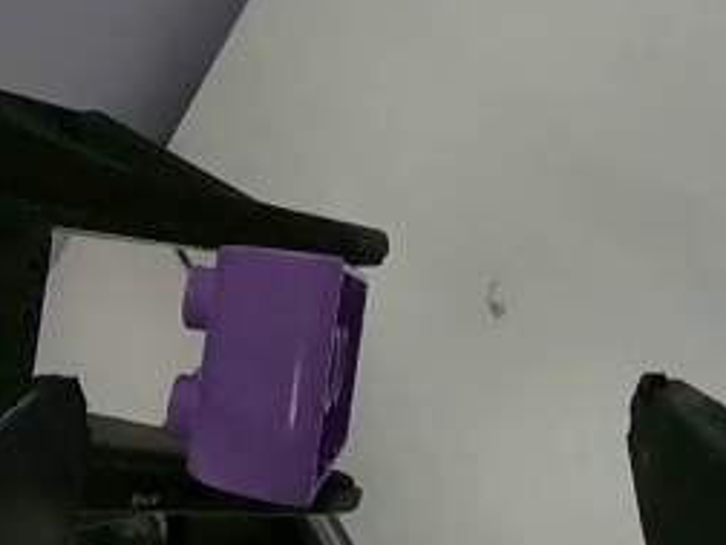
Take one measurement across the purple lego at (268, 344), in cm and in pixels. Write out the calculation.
Actual size ≈ 3.2 cm
Endpoints: (247, 498), (281, 252)
Size in pixels = √((281 − 247)² + (498 − 252)²) = 248 px
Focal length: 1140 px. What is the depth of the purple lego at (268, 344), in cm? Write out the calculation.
Distance = focal length × actual size / size in pixels = 1140 × 3.2 / 248 = 14.7 cm
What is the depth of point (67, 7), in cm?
67.8
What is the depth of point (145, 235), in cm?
17.6
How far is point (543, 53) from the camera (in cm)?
50.9
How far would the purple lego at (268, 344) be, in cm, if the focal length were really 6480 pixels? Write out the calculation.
Distance = focal length × actual size / size in pixels = 6480 × 3.2 / 248 = 83.6 cm
